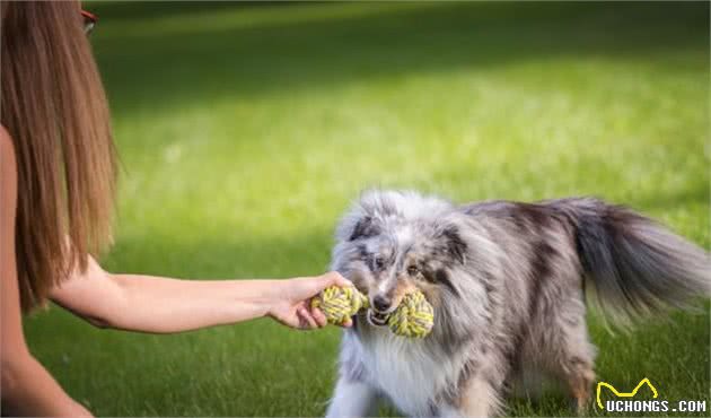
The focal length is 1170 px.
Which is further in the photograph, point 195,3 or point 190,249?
point 195,3

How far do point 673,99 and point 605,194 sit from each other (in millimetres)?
4092

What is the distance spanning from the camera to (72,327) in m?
7.75

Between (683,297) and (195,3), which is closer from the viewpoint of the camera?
(683,297)

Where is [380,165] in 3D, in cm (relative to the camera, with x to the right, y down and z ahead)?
(25, -43, 1172)

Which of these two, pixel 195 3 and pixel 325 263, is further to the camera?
pixel 195 3

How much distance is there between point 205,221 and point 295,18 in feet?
48.6

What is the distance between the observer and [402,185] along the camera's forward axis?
10.4 m

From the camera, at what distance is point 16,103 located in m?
3.07

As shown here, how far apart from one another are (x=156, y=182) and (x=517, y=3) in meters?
12.4

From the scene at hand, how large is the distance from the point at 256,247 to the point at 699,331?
420cm

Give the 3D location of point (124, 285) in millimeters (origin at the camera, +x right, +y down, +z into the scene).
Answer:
(-711, 235, 3615)

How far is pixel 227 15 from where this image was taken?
2692 cm

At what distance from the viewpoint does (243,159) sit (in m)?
12.7

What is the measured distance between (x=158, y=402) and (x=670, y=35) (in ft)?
42.8

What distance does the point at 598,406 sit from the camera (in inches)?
189

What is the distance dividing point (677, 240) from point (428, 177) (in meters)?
5.54

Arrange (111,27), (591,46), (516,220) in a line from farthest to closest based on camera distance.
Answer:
(111,27)
(591,46)
(516,220)

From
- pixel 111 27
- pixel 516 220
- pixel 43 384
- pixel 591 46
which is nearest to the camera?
pixel 43 384

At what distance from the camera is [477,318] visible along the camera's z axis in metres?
4.34

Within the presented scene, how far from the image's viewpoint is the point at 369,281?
4203 mm

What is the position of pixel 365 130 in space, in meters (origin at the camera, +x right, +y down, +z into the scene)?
(0.11, -0.90, 13.43)

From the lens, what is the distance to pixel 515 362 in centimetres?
471
